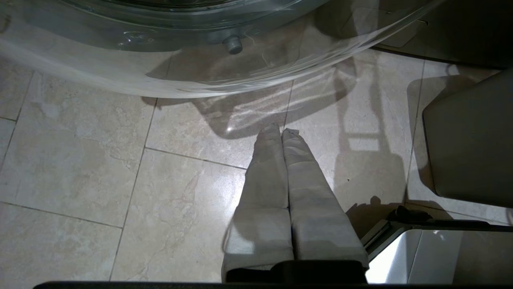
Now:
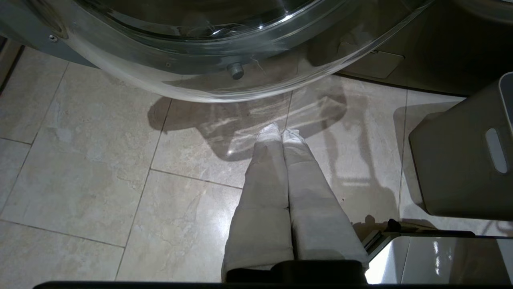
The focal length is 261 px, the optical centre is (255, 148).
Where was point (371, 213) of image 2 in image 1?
[377, 194]
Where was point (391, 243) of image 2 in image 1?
[402, 236]
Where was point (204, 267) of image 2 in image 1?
[204, 248]
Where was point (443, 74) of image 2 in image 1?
[468, 42]
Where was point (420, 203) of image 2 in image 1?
[429, 184]
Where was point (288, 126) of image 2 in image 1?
[291, 101]
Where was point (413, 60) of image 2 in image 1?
[436, 27]
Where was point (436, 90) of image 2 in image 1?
[456, 61]
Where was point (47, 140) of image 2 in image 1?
[32, 116]
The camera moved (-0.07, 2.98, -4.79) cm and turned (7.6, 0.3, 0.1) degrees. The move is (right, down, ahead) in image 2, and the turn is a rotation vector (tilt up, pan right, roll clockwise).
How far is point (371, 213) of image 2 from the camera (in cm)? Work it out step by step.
Same point in image 1: (377, 194)
Lens distortion: small
With the camera's turn undone = (377, 194) rotated by (-7.6, -0.3, -0.1) degrees = (379, 230)
Shift in y = 230 - 213 = 17 px
Pixels from centre = 230 - 148 = 82 px
Depth = (focal length * move down - pixels from centre * move ahead) / shift = (261 * 2.98 - 82 * (-4.79)) / 17 = (777.78 - (-392.78)) / 17 = 1170.56 / 17 = 68.9 cm
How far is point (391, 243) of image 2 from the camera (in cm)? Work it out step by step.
Same point in image 1: (402, 236)
Lens distortion: small
With the camera's turn undone = (402, 236) rotated by (-7.6, -0.3, -0.1) degrees = (409, 276)
Shift in y = 276 - 243 = 33 px
Pixels from centre = 276 - 148 = 128 px
Depth = (focal length * move down - pixels from centre * move ahead) / shift = (261 * 2.98 - 128 * (-4.79)) / 33 = (777.78 - (-613.12)) / 33 = 1390.9 / 33 = 42.1 cm
